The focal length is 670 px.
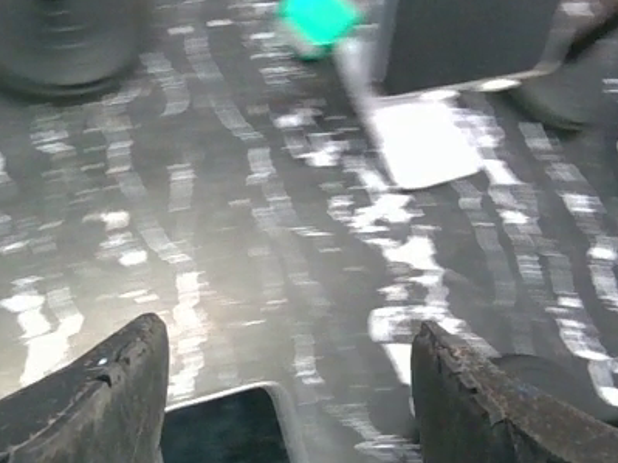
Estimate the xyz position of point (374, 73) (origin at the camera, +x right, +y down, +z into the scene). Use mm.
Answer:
(34, -81, 349)

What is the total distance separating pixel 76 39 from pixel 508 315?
30.4 cm

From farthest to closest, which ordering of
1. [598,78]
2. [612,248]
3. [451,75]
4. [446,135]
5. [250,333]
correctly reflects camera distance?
[598,78]
[612,248]
[446,135]
[451,75]
[250,333]

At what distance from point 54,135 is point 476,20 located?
23.3cm

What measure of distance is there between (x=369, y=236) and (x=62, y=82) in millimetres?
191

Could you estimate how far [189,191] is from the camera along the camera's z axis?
365 millimetres

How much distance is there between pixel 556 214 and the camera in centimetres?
47.9

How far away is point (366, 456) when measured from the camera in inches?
14.01

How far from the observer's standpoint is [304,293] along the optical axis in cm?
37.3

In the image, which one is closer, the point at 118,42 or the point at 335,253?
the point at 118,42

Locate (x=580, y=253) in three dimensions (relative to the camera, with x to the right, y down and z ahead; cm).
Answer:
(19.2, 1.5, 47.6)

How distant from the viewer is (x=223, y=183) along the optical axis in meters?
0.376

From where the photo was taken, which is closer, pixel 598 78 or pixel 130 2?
pixel 130 2

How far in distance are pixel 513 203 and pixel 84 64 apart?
29.1 cm

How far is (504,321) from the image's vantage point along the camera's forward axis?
16.78 inches

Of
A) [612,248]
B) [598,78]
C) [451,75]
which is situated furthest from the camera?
[598,78]

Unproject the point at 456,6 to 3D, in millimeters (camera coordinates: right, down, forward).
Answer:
(77, -118, 356)

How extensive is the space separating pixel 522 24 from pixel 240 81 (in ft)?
0.551

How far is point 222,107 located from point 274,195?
6.0cm

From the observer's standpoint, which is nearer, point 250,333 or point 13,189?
point 13,189

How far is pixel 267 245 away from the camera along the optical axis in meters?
0.374

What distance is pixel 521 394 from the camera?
0.099m

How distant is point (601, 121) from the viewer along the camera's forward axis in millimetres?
536
